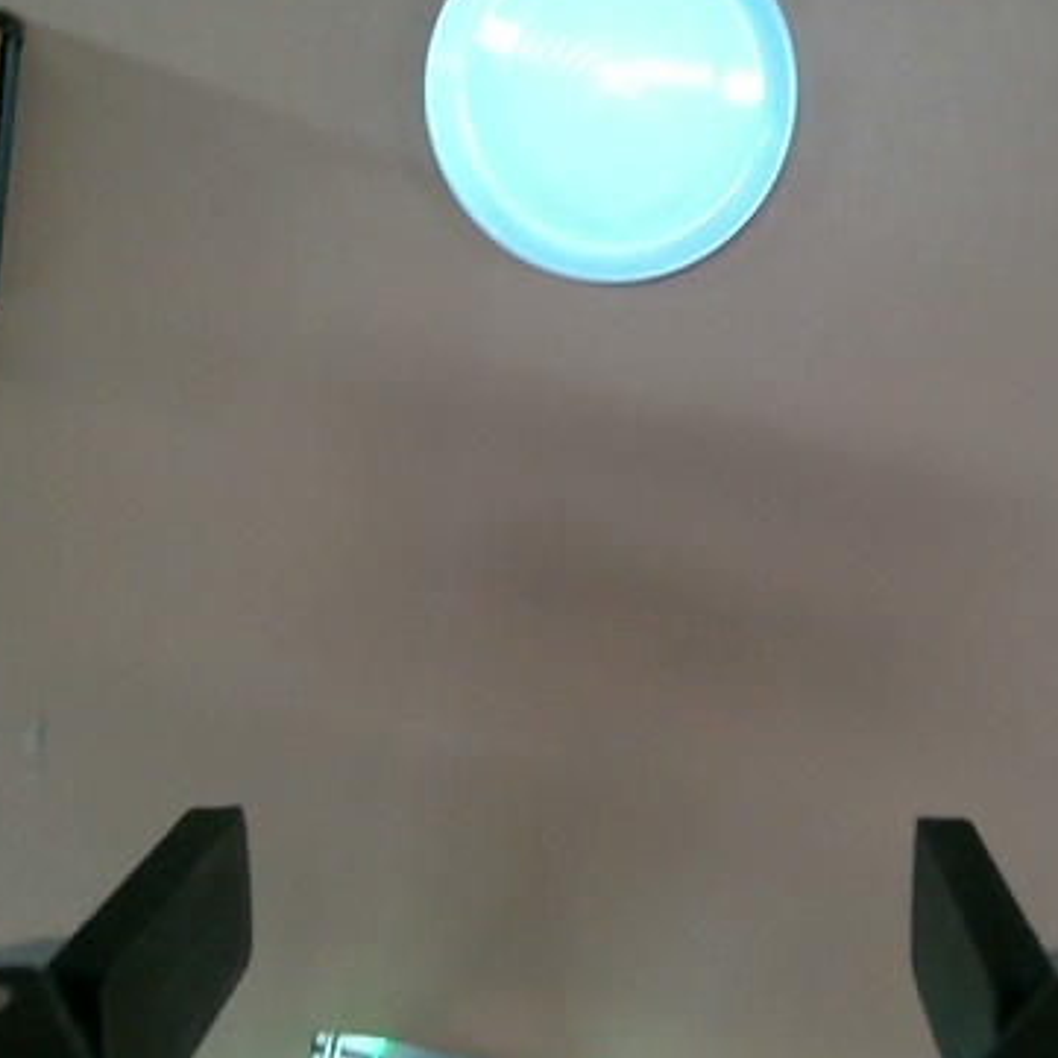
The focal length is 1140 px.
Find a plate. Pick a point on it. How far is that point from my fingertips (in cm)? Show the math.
Where the fingertips would meet: pixel (592, 845), depth ≈ 16.4 cm
Plate: pixel (611, 63), depth ≈ 57.6 cm
Ahead = object depth - fingertip depth = 57.6 - 16.4 = 41.2 cm
Right of the fingertips ≈ -1.8 cm
Down from the fingertips ≈ -24.8 cm
Total distance = √(ahead² + right² + down²) = √(41.2² + (-1.8)² + (-24.8)²) = 48.1 cm
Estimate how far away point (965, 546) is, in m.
0.63
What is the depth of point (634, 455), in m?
0.62
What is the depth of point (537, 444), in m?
0.62
